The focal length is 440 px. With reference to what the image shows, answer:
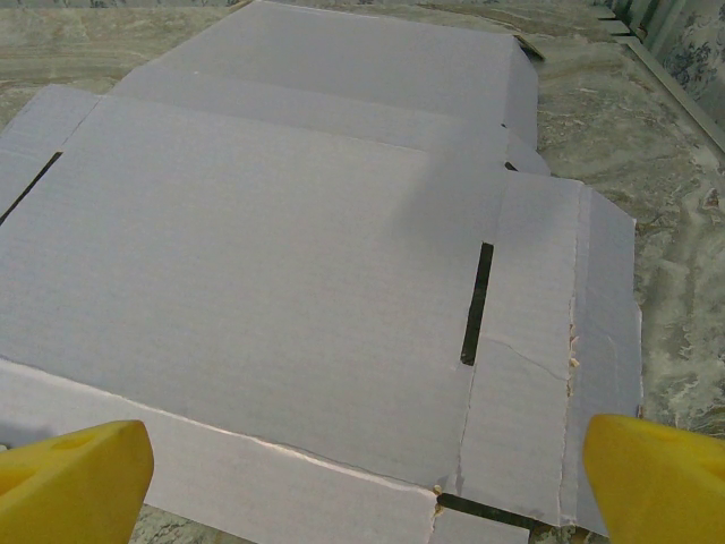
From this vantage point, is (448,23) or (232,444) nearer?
(232,444)

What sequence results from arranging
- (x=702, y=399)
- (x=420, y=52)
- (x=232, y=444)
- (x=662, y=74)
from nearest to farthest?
(x=232, y=444), (x=702, y=399), (x=420, y=52), (x=662, y=74)

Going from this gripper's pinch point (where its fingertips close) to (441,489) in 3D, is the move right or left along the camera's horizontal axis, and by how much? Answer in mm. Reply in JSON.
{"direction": "right", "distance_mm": 21}

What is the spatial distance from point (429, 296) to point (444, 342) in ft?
0.06

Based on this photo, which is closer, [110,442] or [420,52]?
[110,442]

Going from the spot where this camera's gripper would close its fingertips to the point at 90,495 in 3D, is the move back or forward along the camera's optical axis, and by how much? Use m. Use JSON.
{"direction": "back", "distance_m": 0.018}

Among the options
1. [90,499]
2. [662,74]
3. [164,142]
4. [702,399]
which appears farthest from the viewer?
[662,74]

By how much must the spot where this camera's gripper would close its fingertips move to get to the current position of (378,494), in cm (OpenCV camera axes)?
(0.3, 2.9, 3.4)

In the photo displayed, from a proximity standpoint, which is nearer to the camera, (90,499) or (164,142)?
(90,499)

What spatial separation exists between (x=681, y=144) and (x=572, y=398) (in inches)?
7.86

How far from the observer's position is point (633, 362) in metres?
0.15

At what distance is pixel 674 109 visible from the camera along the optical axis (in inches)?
11.05

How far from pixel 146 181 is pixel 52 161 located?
0.05 metres

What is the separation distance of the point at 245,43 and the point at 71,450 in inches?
11.16

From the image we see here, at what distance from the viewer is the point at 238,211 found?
0.585 ft

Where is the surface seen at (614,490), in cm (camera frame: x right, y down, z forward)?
(4.9, 4.2, 8.5)

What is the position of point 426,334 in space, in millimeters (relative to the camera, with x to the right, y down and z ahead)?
(21, 21, 150)

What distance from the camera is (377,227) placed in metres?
0.17

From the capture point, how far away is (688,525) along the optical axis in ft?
0.22

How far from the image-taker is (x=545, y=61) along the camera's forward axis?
310mm

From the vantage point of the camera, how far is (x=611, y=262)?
0.17 m

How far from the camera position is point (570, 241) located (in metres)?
0.17

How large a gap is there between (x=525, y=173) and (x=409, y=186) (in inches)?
1.96

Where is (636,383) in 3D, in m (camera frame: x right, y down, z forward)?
(0.094, 0.038, 0.152)

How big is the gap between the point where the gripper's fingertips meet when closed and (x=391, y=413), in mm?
45

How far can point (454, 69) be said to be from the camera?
268 millimetres

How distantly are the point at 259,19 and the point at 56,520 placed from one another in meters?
0.33
